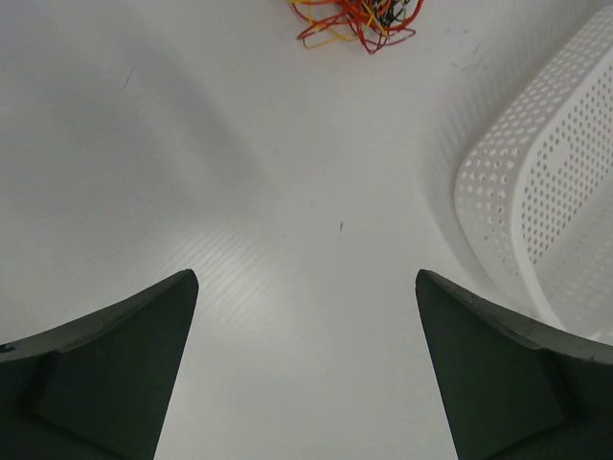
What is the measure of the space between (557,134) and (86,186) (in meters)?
0.448

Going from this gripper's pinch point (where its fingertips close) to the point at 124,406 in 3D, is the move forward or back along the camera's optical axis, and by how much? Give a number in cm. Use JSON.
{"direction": "back", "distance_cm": 5.5}

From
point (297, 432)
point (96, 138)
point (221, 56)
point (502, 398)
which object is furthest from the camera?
point (297, 432)

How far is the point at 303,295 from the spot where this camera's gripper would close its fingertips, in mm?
160

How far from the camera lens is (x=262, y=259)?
11.22 inches

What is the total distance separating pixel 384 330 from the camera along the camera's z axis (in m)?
0.351

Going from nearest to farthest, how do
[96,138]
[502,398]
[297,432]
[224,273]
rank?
1. [502,398]
2. [96,138]
3. [224,273]
4. [297,432]

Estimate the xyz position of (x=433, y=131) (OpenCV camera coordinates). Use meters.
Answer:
(0.111, -0.093, 0.334)

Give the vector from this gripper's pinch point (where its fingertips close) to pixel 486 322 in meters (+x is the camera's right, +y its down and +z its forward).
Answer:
(0.046, 0.004, -0.057)

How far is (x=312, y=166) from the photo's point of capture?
0.289 m

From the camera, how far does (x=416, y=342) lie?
0.372 meters

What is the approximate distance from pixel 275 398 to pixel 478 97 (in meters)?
0.326

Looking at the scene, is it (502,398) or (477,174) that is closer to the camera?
(502,398)

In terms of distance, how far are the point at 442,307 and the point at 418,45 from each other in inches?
10.47

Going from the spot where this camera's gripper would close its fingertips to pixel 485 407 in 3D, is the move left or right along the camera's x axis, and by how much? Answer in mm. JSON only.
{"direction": "right", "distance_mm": 46}

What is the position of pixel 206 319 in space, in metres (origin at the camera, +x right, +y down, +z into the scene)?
(-0.075, 0.061, 0.275)

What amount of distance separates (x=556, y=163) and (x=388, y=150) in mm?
227

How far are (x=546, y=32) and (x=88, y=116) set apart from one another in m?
0.419

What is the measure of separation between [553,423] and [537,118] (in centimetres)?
28.7

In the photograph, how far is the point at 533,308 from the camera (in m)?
0.325

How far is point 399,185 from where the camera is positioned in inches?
12.91

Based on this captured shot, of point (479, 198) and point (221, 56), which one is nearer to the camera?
point (221, 56)

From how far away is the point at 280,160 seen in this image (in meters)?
0.277

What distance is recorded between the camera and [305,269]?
303 mm

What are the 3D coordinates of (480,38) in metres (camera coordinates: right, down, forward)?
(0.156, -0.179, 0.338)

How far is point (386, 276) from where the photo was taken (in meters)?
0.340

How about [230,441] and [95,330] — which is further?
[230,441]
